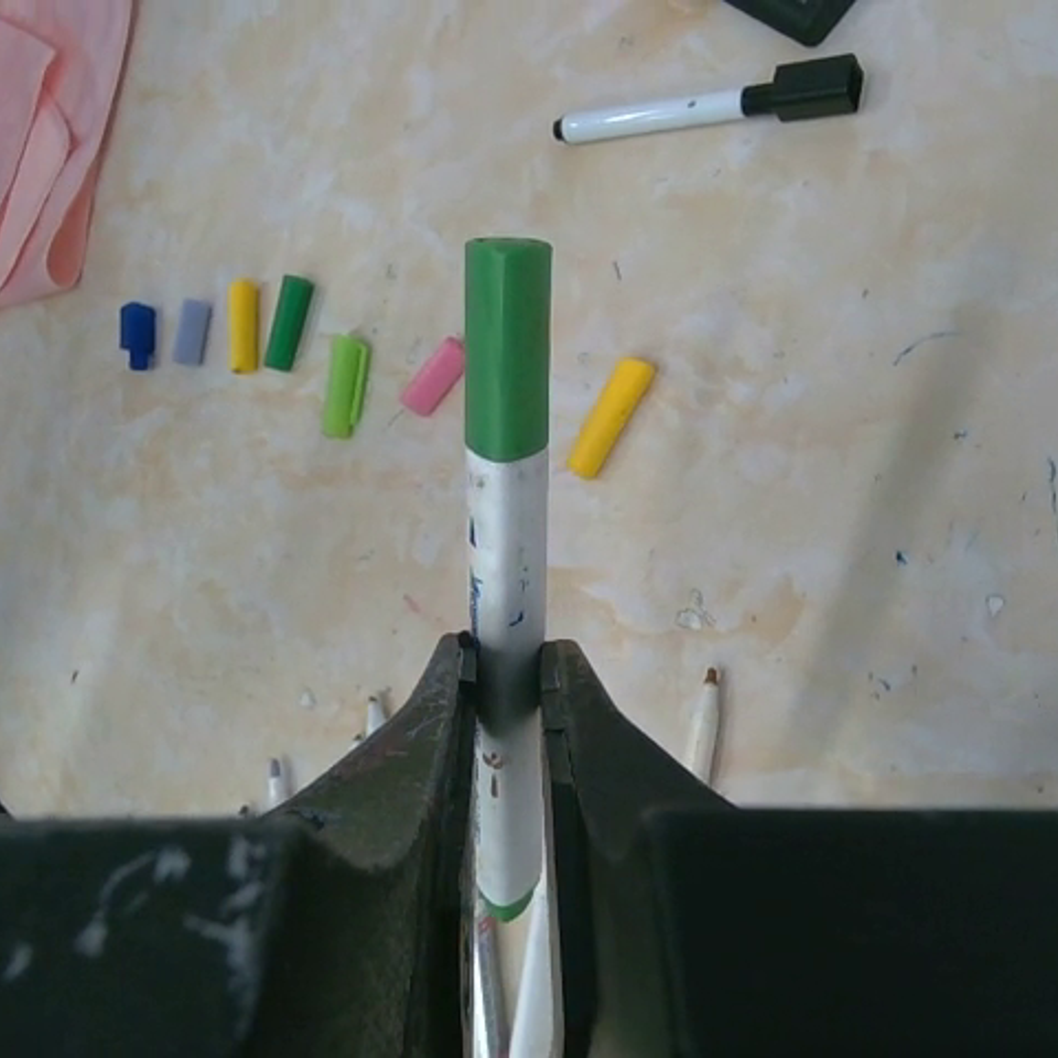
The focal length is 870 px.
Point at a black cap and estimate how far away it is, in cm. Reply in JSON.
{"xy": [821, 87], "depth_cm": 24.6}
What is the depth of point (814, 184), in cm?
25.7
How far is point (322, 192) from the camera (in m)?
0.379
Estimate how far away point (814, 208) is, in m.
0.256
